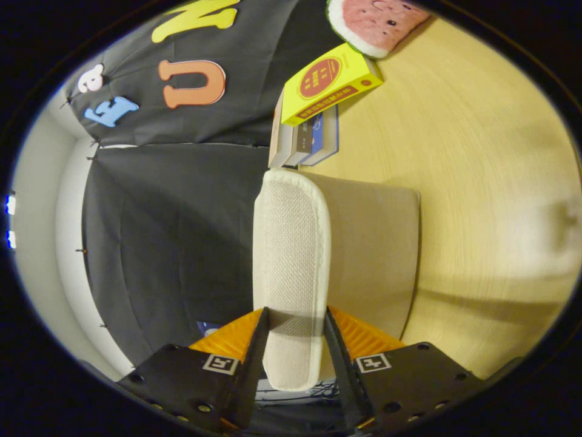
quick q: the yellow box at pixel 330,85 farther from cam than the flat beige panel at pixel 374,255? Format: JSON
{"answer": true}
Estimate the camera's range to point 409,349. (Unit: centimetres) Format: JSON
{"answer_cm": 6}
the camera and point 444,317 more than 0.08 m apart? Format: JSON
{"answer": true}
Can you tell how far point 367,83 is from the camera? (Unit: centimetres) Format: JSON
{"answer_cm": 23}
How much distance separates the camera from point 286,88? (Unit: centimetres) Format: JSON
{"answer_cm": 41}
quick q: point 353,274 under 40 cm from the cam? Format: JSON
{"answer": true}
